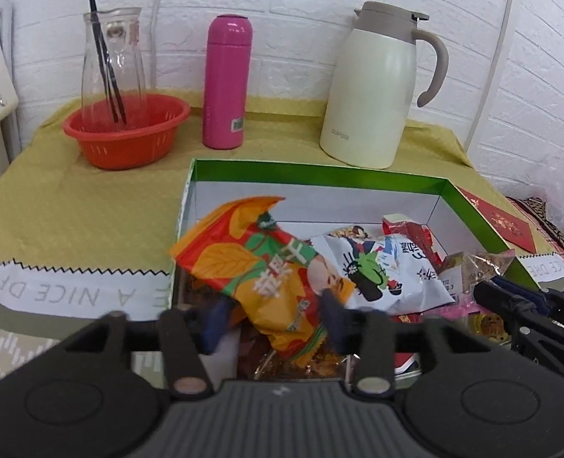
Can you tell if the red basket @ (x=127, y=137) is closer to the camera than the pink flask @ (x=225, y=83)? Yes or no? Yes
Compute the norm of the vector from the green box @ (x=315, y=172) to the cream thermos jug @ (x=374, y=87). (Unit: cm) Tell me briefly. The distance is about 20.9 cm.
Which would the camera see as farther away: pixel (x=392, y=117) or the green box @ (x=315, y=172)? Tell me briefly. Farther: pixel (x=392, y=117)
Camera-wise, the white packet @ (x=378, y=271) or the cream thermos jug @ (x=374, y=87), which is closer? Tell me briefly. The white packet is closer.
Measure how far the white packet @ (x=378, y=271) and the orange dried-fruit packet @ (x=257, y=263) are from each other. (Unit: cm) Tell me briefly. 9.4 cm
